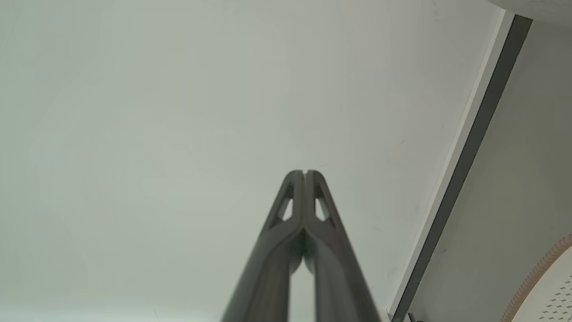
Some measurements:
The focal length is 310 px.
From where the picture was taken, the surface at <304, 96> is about 665 millimetres away.
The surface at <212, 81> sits 649 millimetres from the camera.
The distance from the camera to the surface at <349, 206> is 823 millimetres.
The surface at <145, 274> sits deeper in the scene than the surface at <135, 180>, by 176 millimetres.
